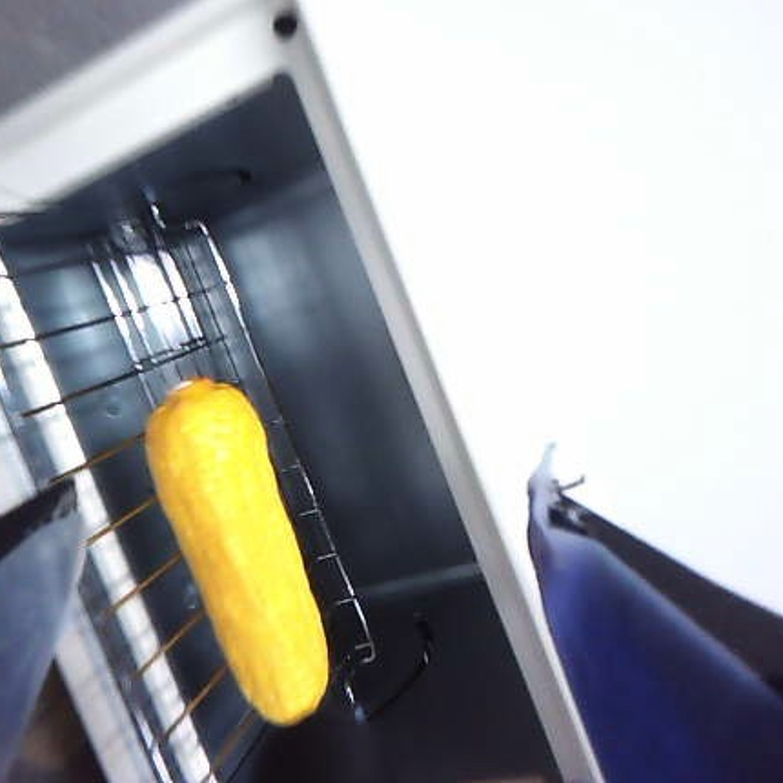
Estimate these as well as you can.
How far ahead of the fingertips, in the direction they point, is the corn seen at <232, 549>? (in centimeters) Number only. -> 13.1
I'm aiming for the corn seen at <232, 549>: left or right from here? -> left
